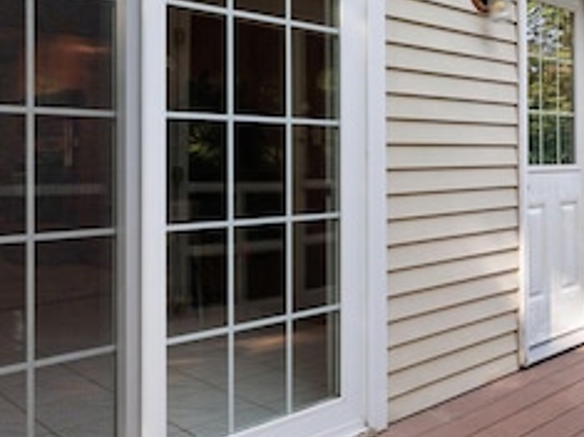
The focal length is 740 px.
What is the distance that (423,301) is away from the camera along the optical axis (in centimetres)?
323

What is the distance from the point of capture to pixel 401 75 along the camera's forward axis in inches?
121

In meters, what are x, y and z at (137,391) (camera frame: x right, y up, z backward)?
(-0.43, -0.50, -2.31)

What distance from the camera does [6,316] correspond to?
2.13 m

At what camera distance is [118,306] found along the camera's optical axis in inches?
90.3

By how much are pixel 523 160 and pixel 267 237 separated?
5.64 ft

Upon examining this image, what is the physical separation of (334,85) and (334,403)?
1.22m

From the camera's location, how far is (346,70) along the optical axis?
284 cm

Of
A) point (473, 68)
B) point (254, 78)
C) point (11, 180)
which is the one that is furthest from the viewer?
point (473, 68)

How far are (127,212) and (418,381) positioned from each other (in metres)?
1.58

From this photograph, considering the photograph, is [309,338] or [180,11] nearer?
[180,11]

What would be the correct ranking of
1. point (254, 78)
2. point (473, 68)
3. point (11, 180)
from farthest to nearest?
point (473, 68) > point (254, 78) > point (11, 180)

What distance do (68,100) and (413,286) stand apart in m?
1.65

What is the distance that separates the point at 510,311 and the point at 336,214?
1361mm

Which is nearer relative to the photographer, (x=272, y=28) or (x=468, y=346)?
(x=272, y=28)

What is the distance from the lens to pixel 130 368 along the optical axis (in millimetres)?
2296

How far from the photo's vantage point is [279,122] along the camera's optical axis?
267 centimetres

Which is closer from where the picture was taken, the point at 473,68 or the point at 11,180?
the point at 11,180

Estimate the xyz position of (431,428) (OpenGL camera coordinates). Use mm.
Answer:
(585, -854, -3042)

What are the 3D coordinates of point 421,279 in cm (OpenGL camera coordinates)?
(58, -26, -321)

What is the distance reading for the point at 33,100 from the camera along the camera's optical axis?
2122 millimetres

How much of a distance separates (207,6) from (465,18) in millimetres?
1486

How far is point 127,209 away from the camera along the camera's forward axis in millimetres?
2272
